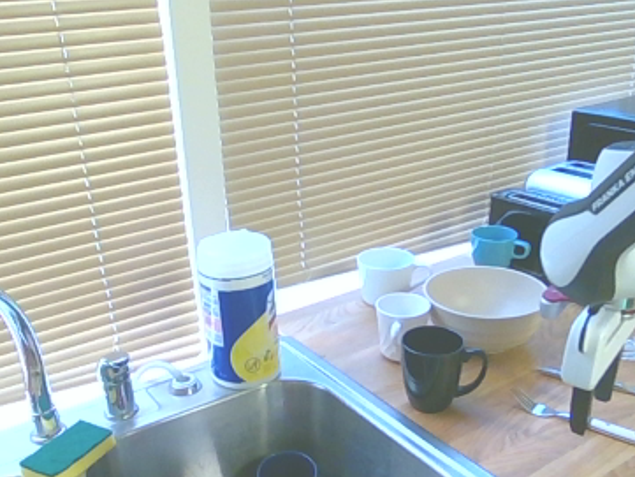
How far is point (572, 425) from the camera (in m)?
0.840
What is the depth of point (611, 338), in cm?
77.9
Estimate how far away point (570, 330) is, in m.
0.750
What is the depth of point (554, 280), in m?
0.665
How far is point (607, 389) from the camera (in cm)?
88.9
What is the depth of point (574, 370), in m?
0.755
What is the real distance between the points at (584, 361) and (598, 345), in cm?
2.3
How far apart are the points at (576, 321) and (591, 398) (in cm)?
11.2
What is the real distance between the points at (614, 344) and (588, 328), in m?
0.080
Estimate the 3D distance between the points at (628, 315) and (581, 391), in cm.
10.1
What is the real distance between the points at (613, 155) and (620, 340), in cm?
22.6
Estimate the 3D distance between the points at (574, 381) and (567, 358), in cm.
2.7
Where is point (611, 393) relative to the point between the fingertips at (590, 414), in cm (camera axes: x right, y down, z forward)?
3.4, -2.4, 1.5
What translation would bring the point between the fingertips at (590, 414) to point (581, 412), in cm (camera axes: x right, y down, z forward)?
-3.4, -1.2, -5.2
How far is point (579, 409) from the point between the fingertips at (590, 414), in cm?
6.7
